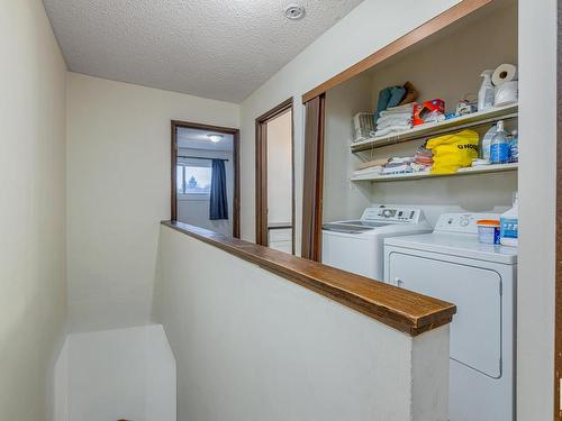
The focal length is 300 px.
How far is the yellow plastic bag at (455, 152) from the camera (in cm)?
187.7
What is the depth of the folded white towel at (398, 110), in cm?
224.4
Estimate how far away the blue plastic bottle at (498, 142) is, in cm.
167.1
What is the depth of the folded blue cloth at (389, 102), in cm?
242.0
